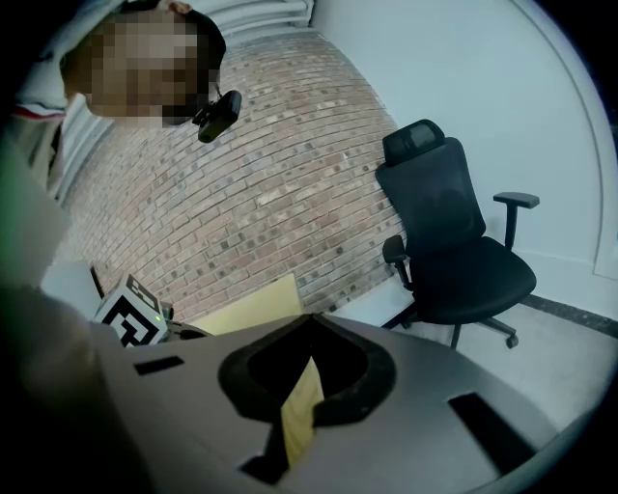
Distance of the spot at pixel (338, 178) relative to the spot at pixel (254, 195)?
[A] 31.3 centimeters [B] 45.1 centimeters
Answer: B
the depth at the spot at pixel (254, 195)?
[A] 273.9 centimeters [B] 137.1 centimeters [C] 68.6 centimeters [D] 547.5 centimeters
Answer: C
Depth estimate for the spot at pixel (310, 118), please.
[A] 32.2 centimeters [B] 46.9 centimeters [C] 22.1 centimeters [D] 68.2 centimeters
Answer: D
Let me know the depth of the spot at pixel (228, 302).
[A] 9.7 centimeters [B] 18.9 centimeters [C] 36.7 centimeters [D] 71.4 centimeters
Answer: D
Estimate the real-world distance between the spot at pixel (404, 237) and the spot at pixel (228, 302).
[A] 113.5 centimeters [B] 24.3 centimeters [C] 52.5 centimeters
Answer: A
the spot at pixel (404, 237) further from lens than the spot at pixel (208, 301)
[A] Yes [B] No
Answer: A
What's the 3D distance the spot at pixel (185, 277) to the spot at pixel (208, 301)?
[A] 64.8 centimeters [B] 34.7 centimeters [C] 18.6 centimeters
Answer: C
